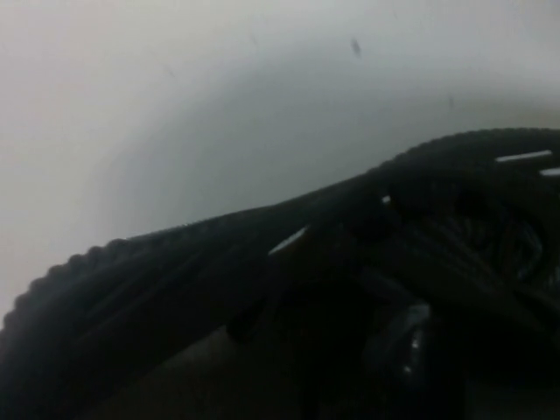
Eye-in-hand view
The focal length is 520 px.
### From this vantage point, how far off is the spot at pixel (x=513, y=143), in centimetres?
22.2 cm.

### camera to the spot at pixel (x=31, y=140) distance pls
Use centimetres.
25.9 cm.

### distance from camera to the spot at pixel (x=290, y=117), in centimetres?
24.1 cm.

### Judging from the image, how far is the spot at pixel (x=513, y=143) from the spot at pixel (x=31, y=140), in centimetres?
22.1 cm.

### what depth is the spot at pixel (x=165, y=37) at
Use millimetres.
251 mm.

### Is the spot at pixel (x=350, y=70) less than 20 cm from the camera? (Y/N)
N.

